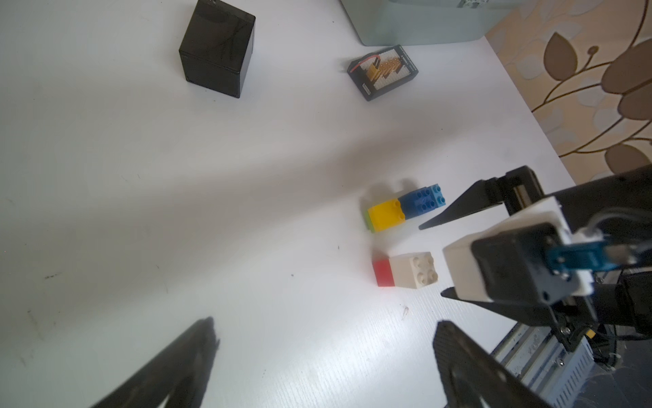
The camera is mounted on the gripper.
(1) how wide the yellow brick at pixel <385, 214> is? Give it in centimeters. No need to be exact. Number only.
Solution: 4
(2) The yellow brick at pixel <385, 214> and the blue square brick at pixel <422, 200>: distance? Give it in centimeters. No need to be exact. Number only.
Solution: 5
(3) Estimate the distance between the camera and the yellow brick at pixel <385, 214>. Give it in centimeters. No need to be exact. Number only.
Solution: 30
